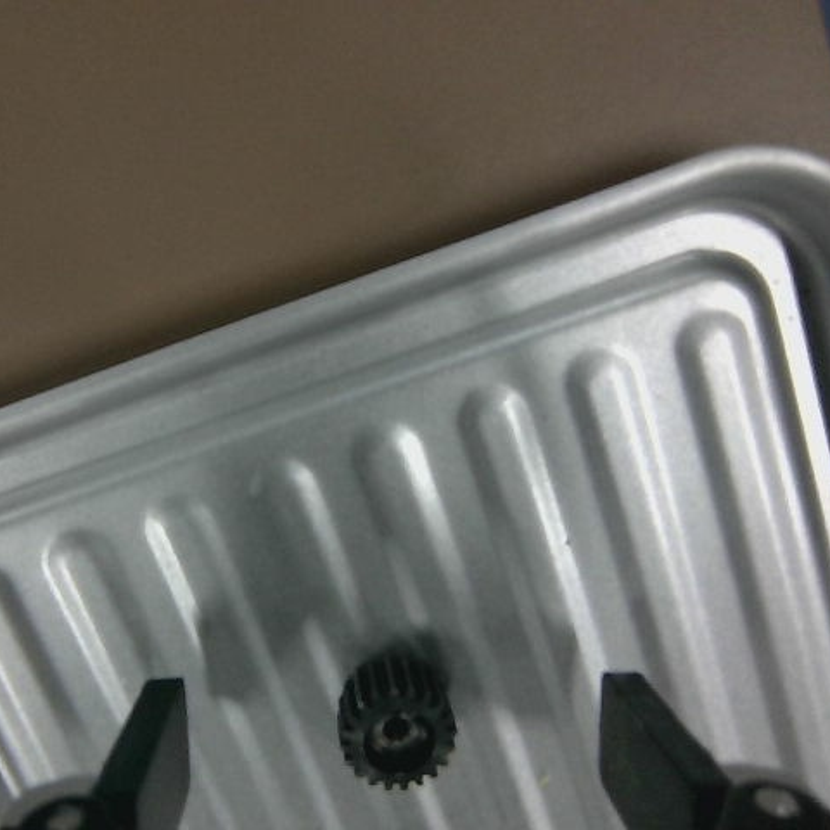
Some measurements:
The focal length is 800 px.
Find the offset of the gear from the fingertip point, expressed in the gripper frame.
0.1 in to the right / 0.1 in down / 0.2 in back
